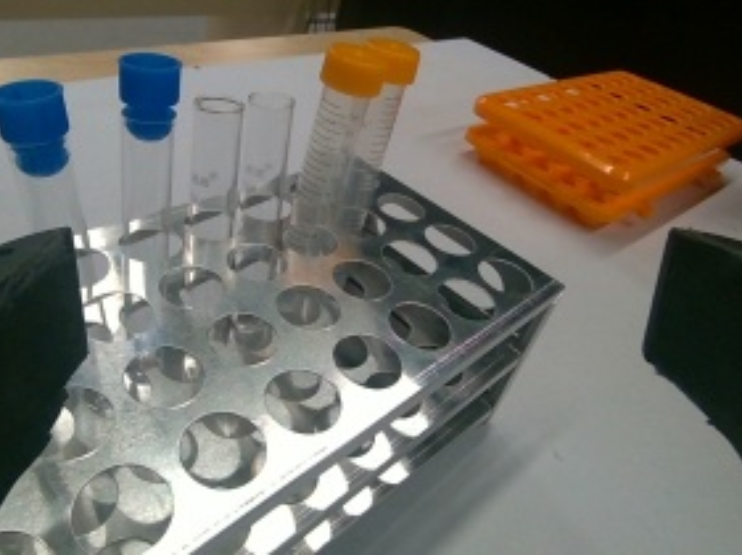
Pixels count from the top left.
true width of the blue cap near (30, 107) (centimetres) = 1.4
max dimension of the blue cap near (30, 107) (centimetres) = 2.3
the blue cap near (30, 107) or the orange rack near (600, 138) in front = blue cap
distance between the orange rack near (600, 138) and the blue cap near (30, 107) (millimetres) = 379
